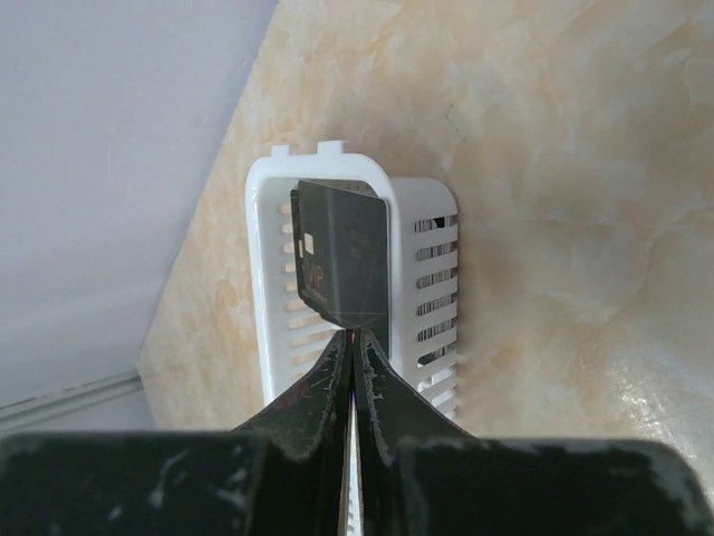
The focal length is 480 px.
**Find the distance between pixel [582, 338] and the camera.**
Somewhere near 14.7 centimeters.

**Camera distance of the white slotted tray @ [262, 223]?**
It's about 22.5 centimeters away.

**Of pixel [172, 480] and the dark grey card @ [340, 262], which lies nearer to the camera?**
Pixel [172, 480] is in front.

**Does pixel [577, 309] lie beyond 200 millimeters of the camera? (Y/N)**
N

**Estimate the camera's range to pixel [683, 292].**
About 12.2 centimeters.

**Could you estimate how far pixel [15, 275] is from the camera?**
It's about 39.8 centimeters away.

